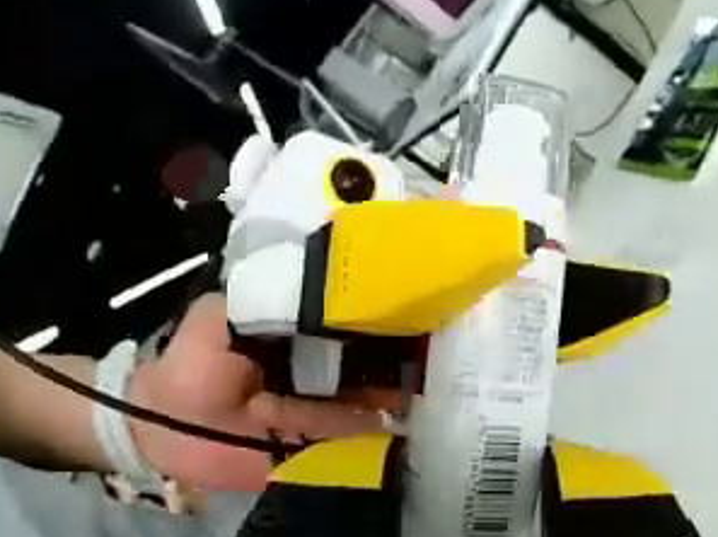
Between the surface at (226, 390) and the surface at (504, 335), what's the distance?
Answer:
About 128 mm.
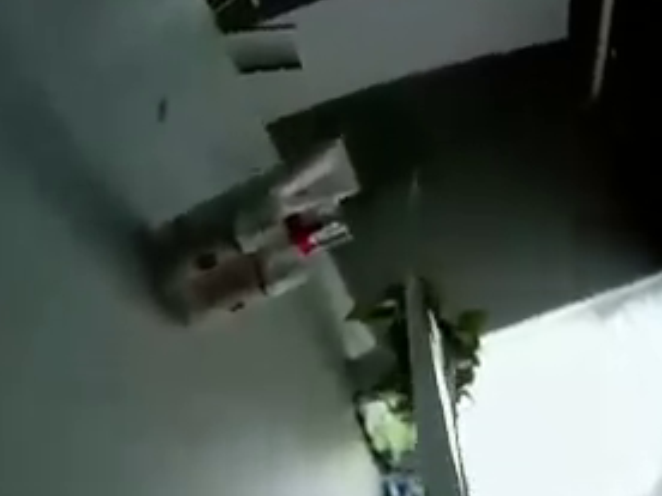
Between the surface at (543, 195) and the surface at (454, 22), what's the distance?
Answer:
About 1252 mm.
